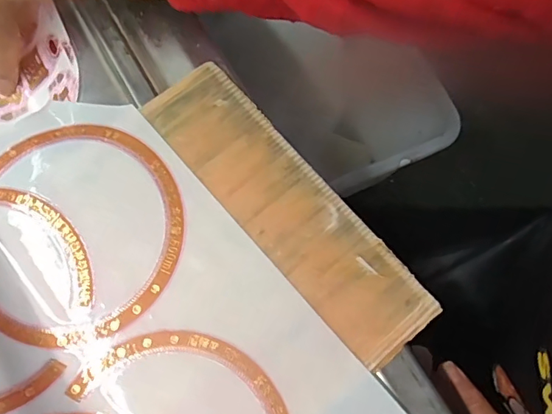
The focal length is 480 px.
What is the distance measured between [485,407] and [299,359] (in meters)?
0.145

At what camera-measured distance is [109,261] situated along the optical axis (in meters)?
0.297

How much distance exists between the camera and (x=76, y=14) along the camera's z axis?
0.350m

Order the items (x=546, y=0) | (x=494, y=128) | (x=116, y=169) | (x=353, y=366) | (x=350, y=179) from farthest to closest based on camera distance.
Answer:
1. (x=494, y=128)
2. (x=350, y=179)
3. (x=116, y=169)
4. (x=353, y=366)
5. (x=546, y=0)

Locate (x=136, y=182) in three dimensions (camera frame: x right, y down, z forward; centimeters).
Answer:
(-9.1, -1.6, 31.0)

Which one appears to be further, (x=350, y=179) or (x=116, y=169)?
(x=350, y=179)

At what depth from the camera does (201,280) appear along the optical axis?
0.961ft

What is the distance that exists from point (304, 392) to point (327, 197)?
0.119m

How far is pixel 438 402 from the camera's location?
285mm

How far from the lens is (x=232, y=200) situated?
30.6 centimetres

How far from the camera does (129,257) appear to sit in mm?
299

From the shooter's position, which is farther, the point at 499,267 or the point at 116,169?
the point at 499,267

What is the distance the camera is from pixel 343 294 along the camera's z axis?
295mm

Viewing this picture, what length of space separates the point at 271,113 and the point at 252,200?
71.3cm

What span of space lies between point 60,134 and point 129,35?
9.1cm

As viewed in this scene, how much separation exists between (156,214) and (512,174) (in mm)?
918

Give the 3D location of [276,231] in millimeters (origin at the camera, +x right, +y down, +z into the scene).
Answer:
(0, 15, 303)

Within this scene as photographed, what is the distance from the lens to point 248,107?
1.074ft

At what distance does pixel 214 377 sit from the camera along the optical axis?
0.276m

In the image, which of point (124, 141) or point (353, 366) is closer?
point (353, 366)

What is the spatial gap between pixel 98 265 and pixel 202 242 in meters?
0.066

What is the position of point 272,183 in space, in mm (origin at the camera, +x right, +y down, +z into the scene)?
(-2, -15, 314)

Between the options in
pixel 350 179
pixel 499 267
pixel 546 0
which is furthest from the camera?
pixel 350 179
